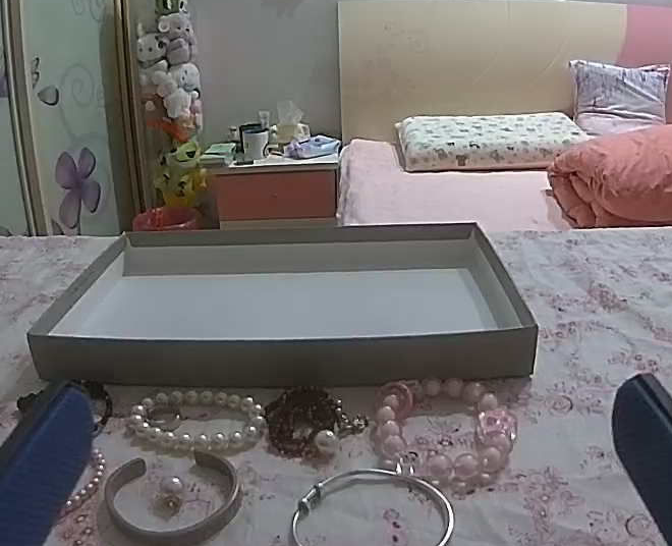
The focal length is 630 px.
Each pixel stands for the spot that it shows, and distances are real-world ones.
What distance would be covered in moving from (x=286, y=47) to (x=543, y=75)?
101.6cm

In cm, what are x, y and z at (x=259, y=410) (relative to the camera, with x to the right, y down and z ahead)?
(-4.3, 7.7, 34.6)

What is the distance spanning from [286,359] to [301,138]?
203.8cm

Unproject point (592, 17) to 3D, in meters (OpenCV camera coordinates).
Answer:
(1.015, -0.993, 2.182)

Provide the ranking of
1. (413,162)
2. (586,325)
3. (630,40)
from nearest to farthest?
1. (586,325)
2. (413,162)
3. (630,40)

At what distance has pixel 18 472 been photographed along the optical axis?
0.083m

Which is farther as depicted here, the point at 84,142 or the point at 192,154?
the point at 192,154

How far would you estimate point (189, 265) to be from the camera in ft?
1.814

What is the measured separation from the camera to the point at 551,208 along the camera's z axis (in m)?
1.623

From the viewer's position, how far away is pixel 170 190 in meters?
2.341

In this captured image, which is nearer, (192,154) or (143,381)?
(143,381)

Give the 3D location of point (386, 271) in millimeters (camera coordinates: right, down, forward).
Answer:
(43, -1, 537)

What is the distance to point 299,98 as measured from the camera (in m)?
2.405

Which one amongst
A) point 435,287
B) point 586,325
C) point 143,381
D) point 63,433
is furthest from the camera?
point 435,287

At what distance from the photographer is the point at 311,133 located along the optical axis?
2.439 m

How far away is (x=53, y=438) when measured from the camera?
95mm

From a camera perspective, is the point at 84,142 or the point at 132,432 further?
the point at 84,142

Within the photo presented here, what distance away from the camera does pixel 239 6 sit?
228.2 centimetres

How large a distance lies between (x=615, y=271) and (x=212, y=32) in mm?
2169

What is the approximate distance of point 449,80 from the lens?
229.5cm

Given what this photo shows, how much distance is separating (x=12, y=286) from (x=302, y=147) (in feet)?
5.976

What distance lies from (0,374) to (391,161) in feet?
5.987

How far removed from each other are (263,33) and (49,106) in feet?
3.053
